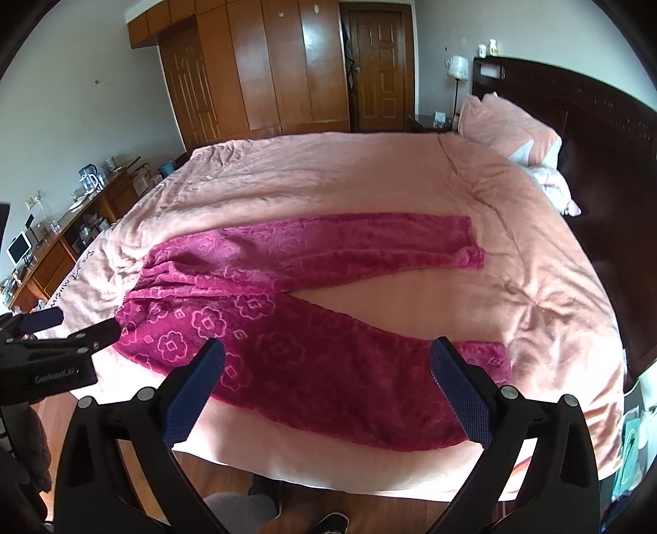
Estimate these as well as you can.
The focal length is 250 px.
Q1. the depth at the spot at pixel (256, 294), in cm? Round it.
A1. 51 centimetres.

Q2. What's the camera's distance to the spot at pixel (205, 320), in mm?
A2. 481 millimetres.

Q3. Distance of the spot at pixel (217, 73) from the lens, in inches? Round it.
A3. 87 inches.

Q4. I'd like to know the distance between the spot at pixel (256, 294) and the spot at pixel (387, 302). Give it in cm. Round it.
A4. 27 centimetres.

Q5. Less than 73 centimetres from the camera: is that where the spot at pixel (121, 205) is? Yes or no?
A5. No.

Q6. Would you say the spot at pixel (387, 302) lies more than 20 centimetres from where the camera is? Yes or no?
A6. Yes.

